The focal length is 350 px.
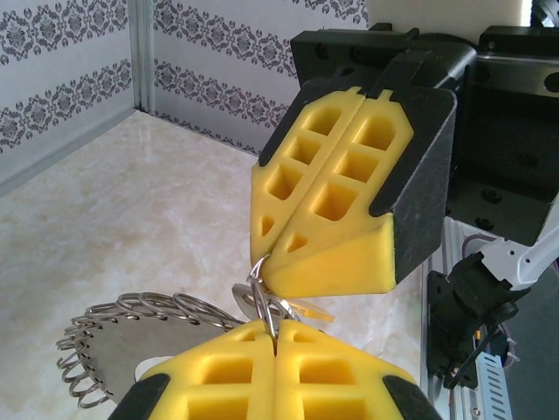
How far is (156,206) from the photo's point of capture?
24.04 inches

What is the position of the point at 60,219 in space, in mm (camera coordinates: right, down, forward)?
(-341, 10, 545)

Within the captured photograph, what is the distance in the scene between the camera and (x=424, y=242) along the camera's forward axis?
11.1cm

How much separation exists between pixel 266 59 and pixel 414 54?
67.6 centimetres

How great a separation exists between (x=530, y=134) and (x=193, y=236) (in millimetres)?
525

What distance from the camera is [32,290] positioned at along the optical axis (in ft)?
1.490

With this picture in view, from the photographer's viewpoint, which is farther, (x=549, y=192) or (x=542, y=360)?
(x=542, y=360)

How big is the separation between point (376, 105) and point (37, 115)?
702 millimetres

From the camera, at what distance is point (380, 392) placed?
59mm

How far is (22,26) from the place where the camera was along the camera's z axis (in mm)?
531

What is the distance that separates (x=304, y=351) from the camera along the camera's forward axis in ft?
0.241

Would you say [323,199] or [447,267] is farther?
[447,267]

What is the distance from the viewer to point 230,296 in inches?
20.13

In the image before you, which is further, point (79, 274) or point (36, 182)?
point (36, 182)

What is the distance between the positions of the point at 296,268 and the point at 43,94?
700 mm

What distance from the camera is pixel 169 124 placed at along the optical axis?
2.641 feet

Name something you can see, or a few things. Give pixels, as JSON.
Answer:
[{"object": "keyring", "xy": [162, 308]}]

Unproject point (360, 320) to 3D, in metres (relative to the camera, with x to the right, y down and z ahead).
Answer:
(0.133, 0.166, 0.528)
